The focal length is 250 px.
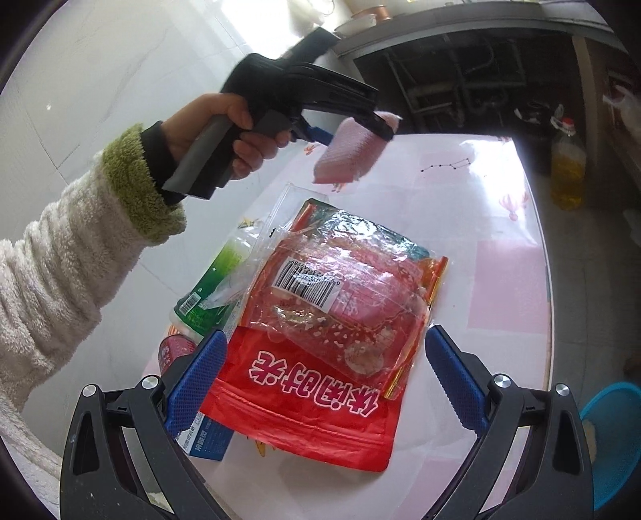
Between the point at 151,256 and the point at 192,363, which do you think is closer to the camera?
the point at 192,363

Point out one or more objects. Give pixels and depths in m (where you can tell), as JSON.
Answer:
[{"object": "blue basket", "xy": [613, 440]}, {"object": "red snack bag", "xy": [304, 404], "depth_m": 0.148}, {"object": "green-and-white packet", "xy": [212, 288]}, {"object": "worktop", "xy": [500, 280], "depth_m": 0.179}, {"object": "clear crumpled packet", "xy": [344, 296]}, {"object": "small blue box", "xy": [210, 438], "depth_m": 0.179}]

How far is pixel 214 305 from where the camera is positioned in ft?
0.844

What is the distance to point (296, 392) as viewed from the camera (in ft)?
0.497

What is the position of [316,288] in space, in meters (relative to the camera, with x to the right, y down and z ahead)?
(-0.008, 0.017, 0.167)

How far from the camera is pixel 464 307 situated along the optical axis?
0.184m

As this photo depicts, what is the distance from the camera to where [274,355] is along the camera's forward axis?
161mm

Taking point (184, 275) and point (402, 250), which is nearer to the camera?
point (402, 250)

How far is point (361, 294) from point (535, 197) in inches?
9.73

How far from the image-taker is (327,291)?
16.8 cm

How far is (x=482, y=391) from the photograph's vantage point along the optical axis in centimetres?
6.4

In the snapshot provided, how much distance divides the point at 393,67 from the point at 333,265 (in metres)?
1.471

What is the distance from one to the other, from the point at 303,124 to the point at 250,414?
0.303 meters

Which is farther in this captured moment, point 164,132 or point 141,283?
point 141,283

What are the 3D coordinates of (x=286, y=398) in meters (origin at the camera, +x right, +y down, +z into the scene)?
(-0.028, 0.092, 0.148)

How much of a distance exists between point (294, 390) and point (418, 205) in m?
0.258

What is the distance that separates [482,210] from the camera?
23.6 centimetres

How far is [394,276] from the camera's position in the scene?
18.6 centimetres
